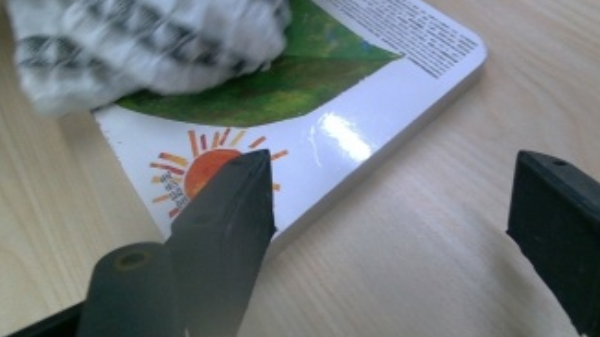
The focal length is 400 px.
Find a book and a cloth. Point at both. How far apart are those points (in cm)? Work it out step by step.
Book: at (380, 59), depth: about 14.7 cm
Cloth: at (166, 26), depth: about 12.2 cm
Offset across the image: about 6.7 cm
Depth offset = 14.7 - 12.2 = 2.5 cm
Straight-line distance = sqrt(offset across the image^2 + depth offset^2) = sqrt(6.7^2 + 2.5^2) = 7.2 cm
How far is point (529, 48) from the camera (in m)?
0.154
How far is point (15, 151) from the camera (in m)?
0.169
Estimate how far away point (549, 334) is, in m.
0.106
